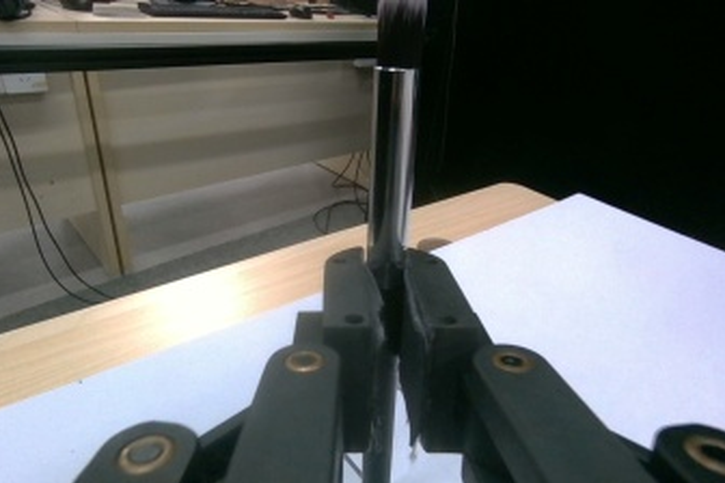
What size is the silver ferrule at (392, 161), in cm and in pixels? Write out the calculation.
Actual span ≈ 4.2 cm
Edges: (386, 288), (397, 70)
Span in pixels = √((397 − 386)² + (288 − 70)²) = 218 px
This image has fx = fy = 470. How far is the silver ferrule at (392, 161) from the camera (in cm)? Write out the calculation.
Distance from the camera = focal length × actual span / span in pixels = 470 × 4.2 / 218 = 9.1 cm
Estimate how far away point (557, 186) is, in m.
1.267
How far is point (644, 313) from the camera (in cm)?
39.6
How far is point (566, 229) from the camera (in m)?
0.519
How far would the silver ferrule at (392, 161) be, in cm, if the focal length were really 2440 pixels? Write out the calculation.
Distance from the camera = focal length × actual span / span in pixels = 2440 × 4.2 / 218 = 47.0 cm
